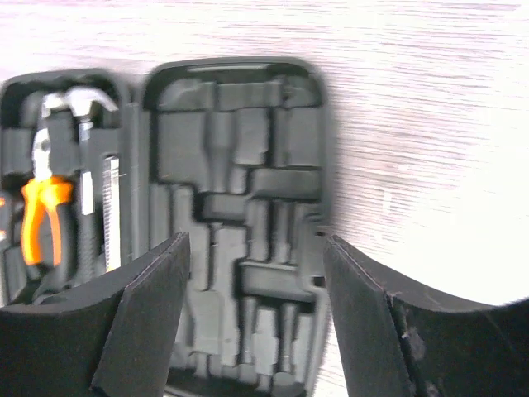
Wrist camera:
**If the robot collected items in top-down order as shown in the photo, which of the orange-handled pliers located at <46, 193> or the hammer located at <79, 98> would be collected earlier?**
The hammer.

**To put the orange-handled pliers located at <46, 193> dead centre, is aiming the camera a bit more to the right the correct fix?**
No.

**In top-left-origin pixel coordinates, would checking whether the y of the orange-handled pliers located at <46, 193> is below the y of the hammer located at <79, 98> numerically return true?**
No.

